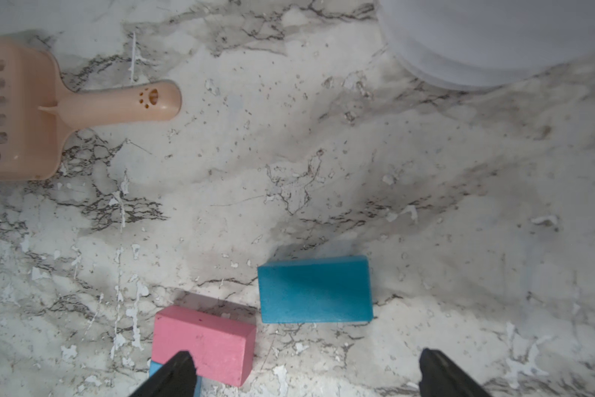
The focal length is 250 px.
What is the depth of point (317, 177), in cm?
14.4
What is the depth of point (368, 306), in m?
0.125
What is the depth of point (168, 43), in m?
0.161
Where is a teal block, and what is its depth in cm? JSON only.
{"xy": [314, 289], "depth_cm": 13.2}
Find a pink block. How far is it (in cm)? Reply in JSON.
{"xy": [204, 343], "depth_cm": 14.6}
